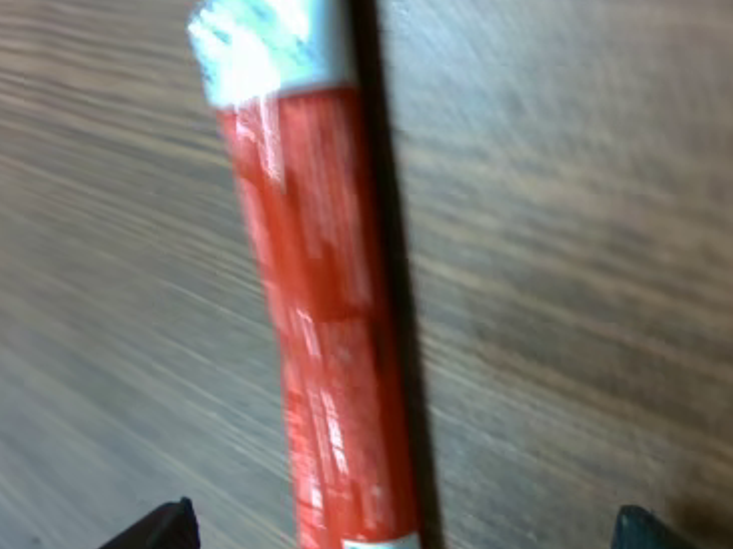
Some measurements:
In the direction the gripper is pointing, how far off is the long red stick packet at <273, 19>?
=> Approximately 0.047 m
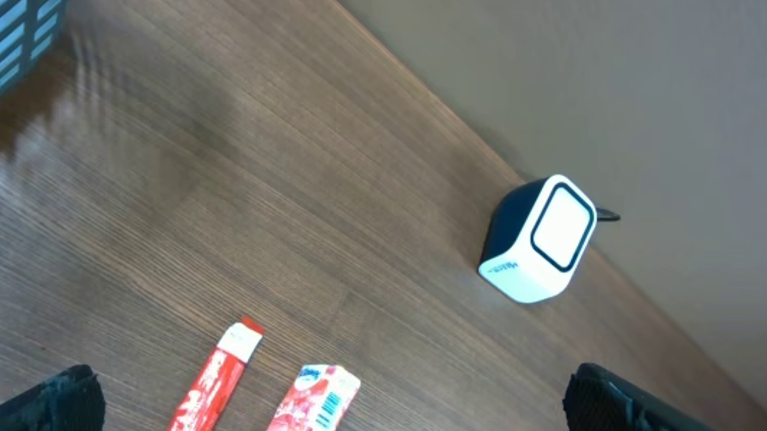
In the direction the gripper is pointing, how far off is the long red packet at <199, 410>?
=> Approximately 0.166 m
